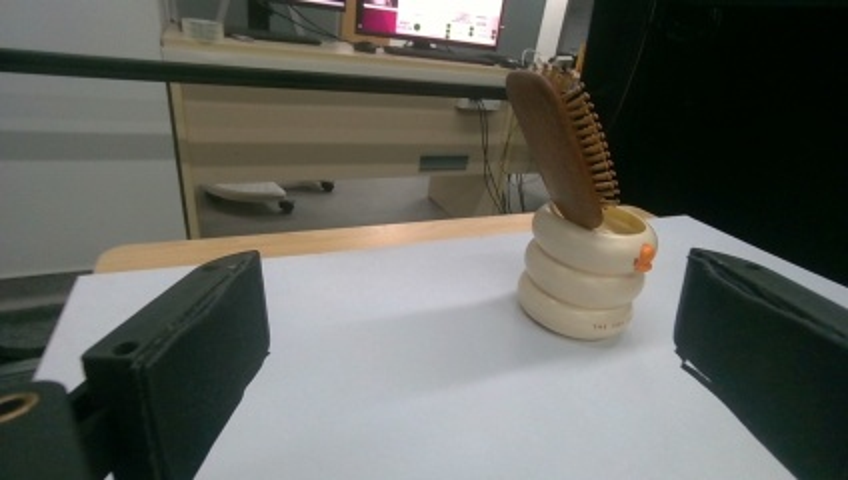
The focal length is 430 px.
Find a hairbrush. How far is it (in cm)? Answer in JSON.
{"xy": [549, 97], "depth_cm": 27.6}
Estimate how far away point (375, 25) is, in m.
1.667
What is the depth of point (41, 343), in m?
1.149
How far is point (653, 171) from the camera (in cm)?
156.5
